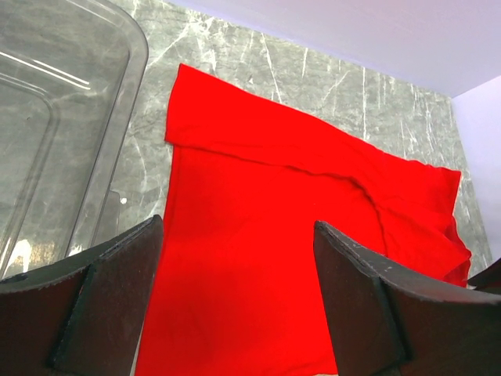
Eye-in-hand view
**Is the target, the red cloth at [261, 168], left or right of where the fingers are? Tell me briefly.**
It's right for the red cloth.

**How far ahead of the fingertips, along the gripper's axis, is the red cloth? Tell me briefly.**
8.1 inches or so.

